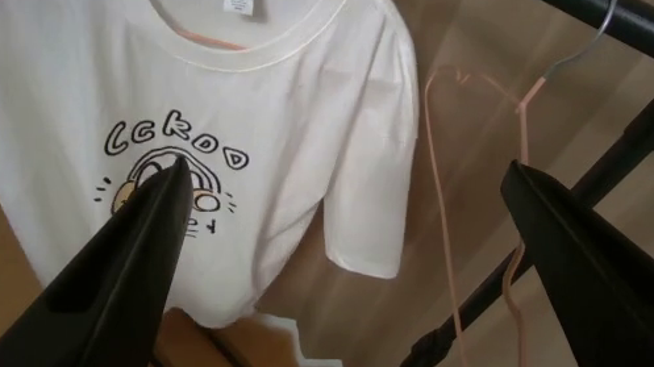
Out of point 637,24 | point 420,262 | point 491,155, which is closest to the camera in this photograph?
point 637,24

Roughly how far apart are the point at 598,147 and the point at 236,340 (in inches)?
42.80

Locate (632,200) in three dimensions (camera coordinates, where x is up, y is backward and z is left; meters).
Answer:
(-0.021, -0.527, -0.381)

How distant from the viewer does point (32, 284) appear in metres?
1.194

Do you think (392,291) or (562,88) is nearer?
(562,88)

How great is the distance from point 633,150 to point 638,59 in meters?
0.286

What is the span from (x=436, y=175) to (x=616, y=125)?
0.984 feet

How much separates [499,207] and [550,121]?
0.156 metres

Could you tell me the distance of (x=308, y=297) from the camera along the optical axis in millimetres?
1192

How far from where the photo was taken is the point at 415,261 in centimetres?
88.2

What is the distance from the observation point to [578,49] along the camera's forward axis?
49.3 centimetres

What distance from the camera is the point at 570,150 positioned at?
0.544 metres

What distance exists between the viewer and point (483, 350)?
84.2 cm

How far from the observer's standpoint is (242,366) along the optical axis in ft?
3.924

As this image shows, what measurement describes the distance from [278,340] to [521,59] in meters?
1.069

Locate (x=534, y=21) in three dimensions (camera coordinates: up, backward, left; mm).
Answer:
(192, -507, -247)

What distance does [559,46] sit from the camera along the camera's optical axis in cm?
50.3

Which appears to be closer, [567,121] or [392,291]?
[567,121]

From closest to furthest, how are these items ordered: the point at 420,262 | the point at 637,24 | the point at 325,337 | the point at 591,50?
1. the point at 637,24
2. the point at 591,50
3. the point at 420,262
4. the point at 325,337

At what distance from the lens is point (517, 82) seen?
57.0cm

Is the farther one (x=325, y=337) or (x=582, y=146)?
(x=325, y=337)

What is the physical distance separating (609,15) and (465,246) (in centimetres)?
55.1

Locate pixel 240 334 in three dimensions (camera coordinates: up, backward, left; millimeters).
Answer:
(-464, -1269, 266)
